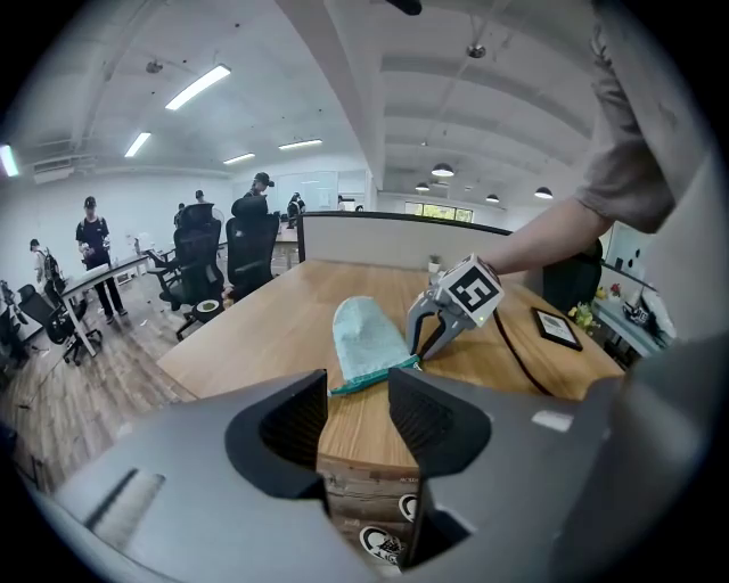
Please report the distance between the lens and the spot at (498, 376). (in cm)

26 cm

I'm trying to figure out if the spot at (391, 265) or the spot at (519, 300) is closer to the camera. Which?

the spot at (519, 300)

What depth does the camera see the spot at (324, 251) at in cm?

92 cm

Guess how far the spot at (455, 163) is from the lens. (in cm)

472 cm

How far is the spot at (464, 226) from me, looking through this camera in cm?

75 cm

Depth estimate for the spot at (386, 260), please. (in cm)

88 cm

